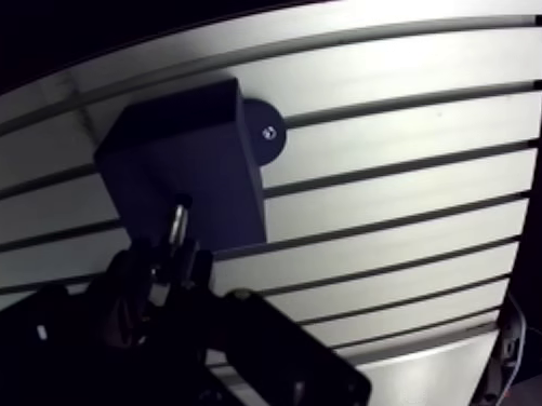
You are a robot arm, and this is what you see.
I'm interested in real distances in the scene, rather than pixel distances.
Going straight from pixel (433, 363) to pixel (322, 65) covers 0.360 m.
A string stretched from pixel (254, 278) to pixel (197, 203) would measure 0.145 m.
The range from the camera to pixel (433, 363) is 0.427 m.
The camera's distance to pixel (525, 113) comes out to 0.268 m.
The z-distance from the camera to pixel (254, 278) is 0.341 m.
The nearer to the camera, of pixel (76, 165) and pixel (197, 203), is pixel (197, 203).
Looking through the camera, pixel (378, 25) is about 0.237 m away.
